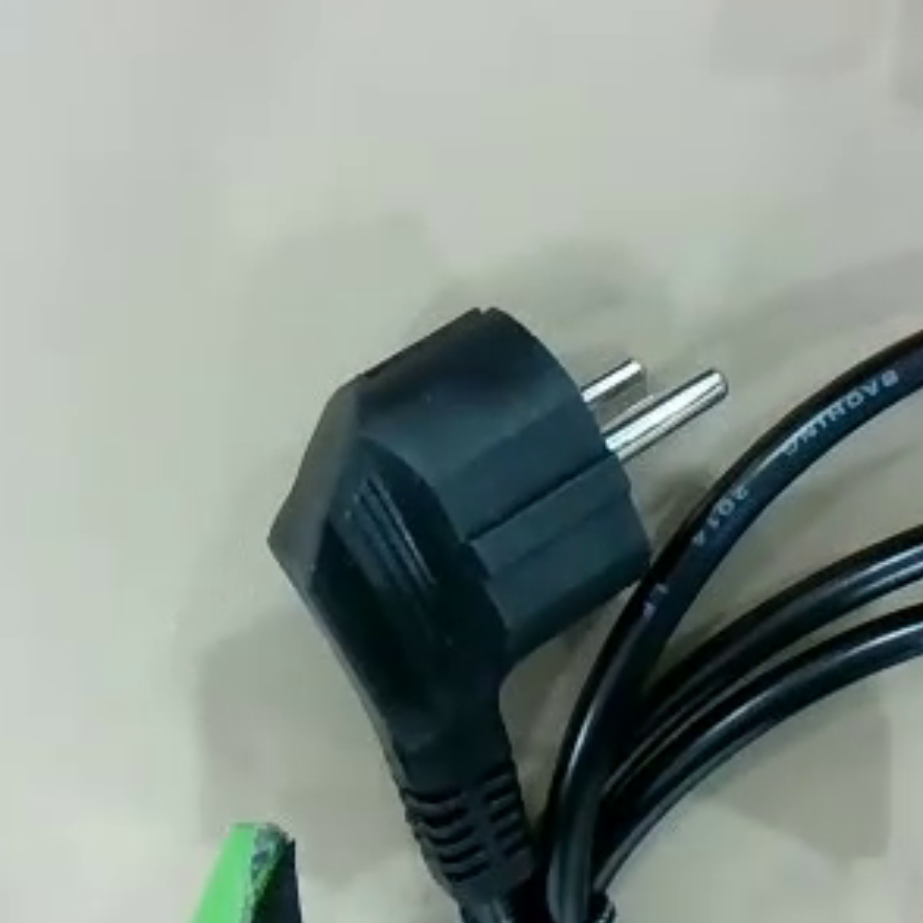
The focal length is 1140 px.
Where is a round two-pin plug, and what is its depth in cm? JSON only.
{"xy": [472, 516], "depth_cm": 12.0}
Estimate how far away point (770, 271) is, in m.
0.15
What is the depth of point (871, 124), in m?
0.14
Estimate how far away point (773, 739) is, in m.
0.16
